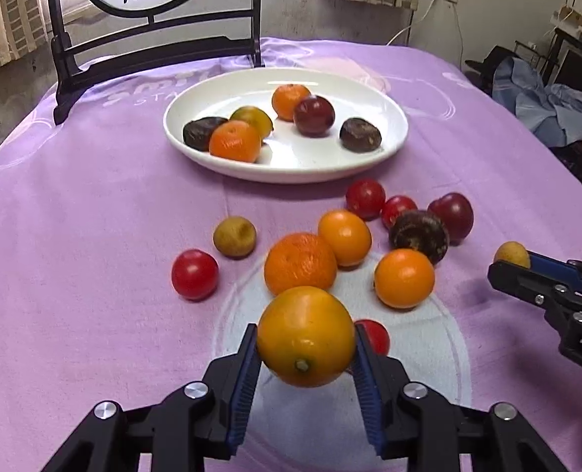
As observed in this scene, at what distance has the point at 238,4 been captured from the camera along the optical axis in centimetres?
83.7

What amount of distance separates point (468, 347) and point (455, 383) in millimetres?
29

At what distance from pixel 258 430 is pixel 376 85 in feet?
1.476

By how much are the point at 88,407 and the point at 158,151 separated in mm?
248

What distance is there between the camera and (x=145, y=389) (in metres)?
0.146

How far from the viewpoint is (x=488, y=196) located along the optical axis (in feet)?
0.888

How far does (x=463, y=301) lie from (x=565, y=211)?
0.243 meters

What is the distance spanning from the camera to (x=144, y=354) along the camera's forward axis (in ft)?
0.525

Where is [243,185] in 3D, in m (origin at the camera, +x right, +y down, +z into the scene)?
(-0.040, -0.044, 0.258)

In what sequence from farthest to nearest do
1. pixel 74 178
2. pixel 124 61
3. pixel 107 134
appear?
pixel 124 61, pixel 107 134, pixel 74 178

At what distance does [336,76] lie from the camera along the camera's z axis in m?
0.376

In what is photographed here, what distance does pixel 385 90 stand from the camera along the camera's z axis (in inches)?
16.03

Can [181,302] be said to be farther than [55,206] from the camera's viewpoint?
No

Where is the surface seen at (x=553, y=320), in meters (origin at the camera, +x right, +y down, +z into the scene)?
(0.126, 0.038, 0.102)

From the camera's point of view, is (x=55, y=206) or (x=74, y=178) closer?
(x=55, y=206)

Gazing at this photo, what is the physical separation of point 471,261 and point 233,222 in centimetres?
18.8

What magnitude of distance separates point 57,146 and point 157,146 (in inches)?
6.66

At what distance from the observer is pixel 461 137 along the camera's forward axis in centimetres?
34.3

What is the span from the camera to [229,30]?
0.911 metres

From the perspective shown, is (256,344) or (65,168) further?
(65,168)

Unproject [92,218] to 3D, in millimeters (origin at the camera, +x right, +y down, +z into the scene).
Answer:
(-175, -18, 229)

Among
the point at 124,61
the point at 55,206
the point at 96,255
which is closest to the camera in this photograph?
the point at 96,255

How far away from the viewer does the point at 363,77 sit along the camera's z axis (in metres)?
0.428
